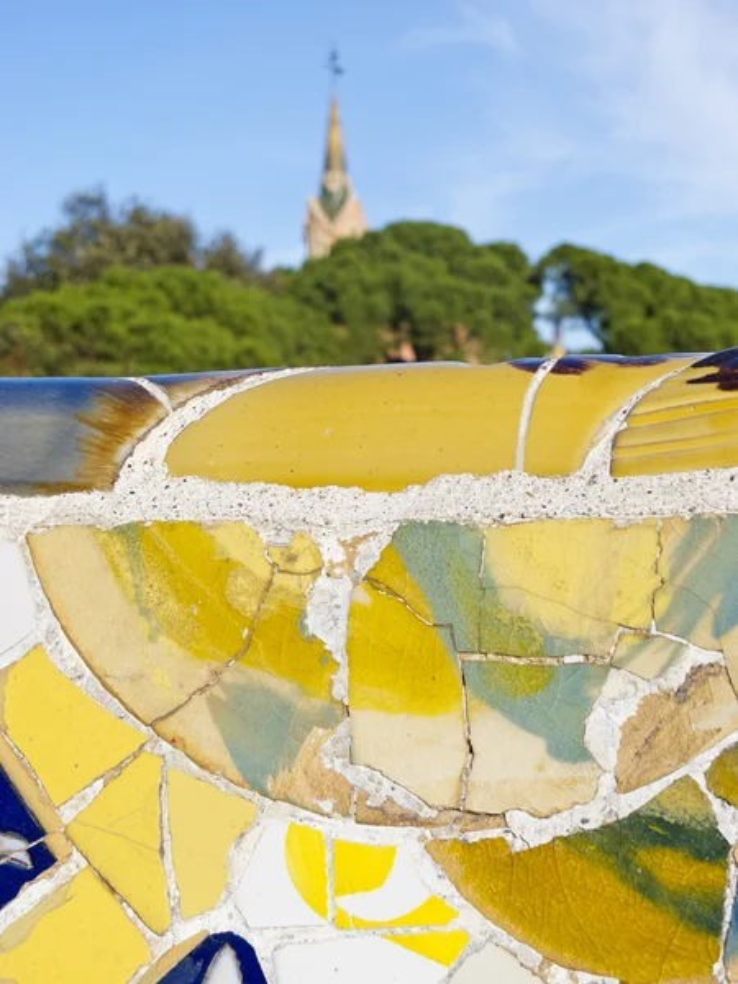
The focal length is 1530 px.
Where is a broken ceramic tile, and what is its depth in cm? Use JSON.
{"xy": [359, 428], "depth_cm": 70.2}
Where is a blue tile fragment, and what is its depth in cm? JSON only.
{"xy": [207, 958], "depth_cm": 69.8}
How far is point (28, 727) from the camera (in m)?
0.703
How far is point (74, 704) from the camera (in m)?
0.702
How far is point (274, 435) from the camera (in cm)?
70.5
